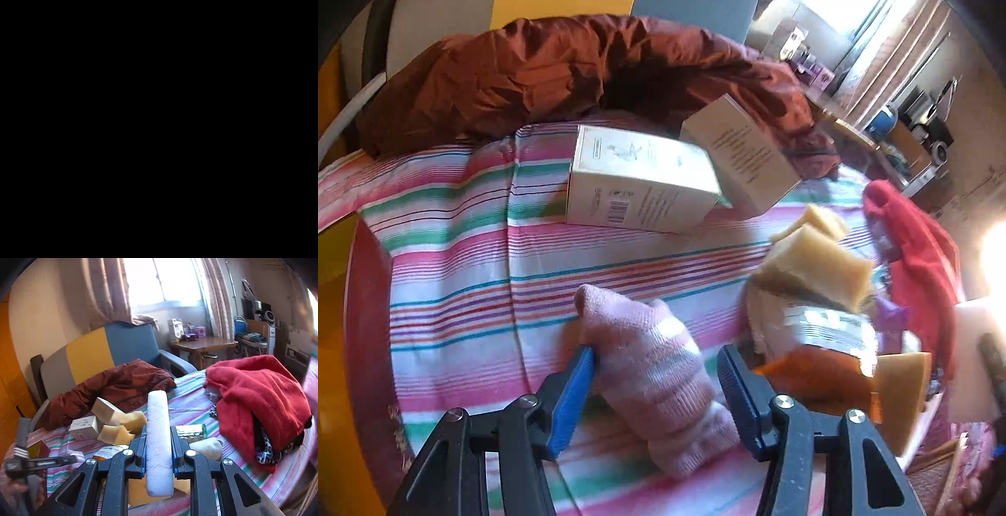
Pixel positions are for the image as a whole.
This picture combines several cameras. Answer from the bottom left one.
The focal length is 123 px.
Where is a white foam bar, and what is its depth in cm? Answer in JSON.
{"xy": [158, 413], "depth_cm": 10.6}
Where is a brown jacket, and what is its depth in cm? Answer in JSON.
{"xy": [111, 389], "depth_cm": 39.8}
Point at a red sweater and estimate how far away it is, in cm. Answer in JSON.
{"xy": [258, 397], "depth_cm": 18.2}
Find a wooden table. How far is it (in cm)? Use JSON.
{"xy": [203, 345], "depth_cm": 81.6}
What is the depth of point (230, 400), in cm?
26.0
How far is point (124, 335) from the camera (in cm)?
81.2
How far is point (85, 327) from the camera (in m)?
0.857
